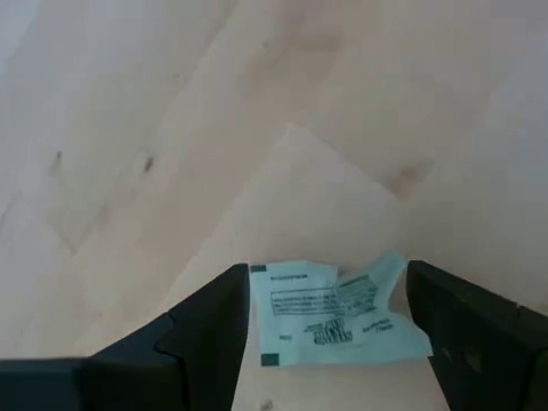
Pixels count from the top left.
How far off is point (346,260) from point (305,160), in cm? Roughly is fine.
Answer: Approximately 4 cm.
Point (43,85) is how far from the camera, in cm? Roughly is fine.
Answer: About 18 cm.
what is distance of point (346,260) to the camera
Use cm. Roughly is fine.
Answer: Estimated at 12 cm.
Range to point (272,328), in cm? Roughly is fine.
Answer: Somewhere near 13 cm.
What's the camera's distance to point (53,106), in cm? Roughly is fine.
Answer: It's roughly 18 cm from the lens.
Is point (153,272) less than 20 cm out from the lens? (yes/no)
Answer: Yes.
